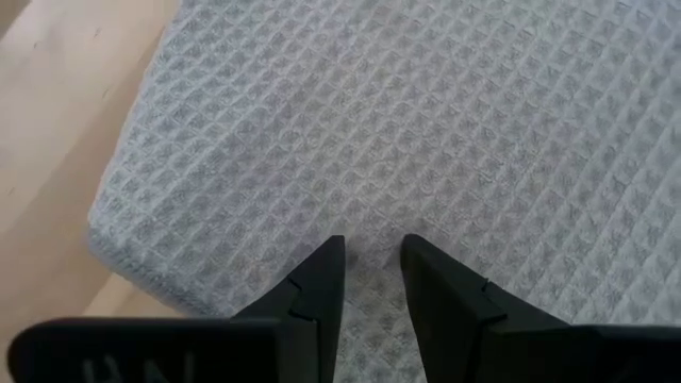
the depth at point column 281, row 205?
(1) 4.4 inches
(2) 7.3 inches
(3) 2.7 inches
(1)
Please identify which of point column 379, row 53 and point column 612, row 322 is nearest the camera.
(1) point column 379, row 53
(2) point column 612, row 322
(2)
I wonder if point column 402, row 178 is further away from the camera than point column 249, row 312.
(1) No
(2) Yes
(2)
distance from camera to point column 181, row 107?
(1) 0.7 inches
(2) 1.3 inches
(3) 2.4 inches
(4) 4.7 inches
(4)
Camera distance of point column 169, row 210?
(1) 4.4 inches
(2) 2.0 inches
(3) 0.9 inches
(1)
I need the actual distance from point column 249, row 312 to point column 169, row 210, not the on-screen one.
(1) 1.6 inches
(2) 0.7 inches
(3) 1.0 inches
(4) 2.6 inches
(4)
